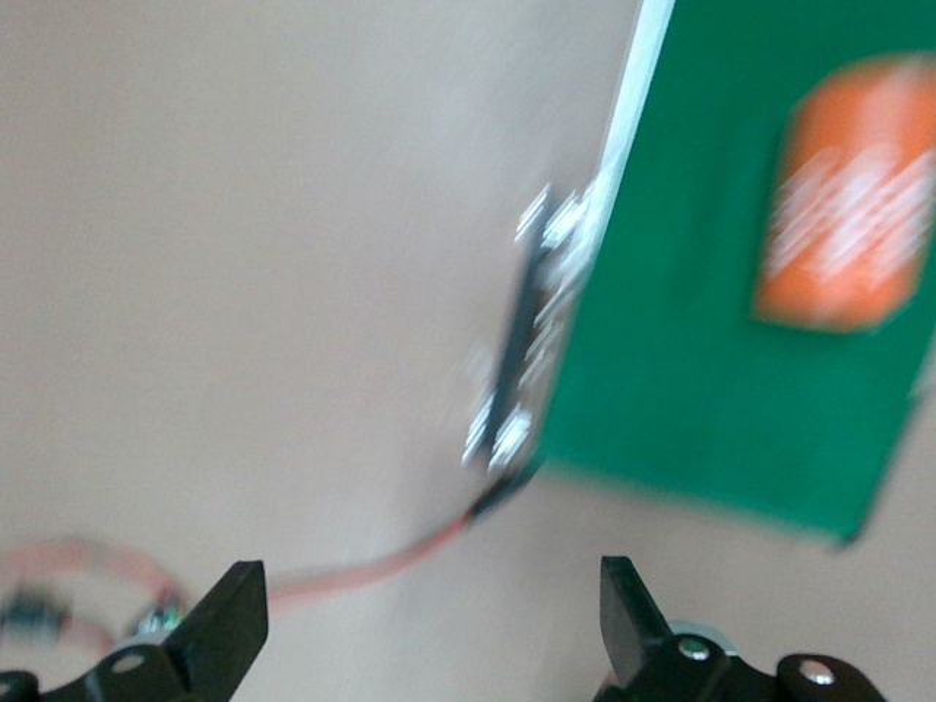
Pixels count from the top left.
Laterally, the orange can near x=846, y=212 lies away from the gripper tips by 0.154 metres to the right.
The approach-axis offset between the TCP and the orange can near x=846, y=212 is 0.062 metres.
Measured in the wrist cam image, the orange can near x=846, y=212's vertical distance from the end effector's aim line is 0.113 metres up.
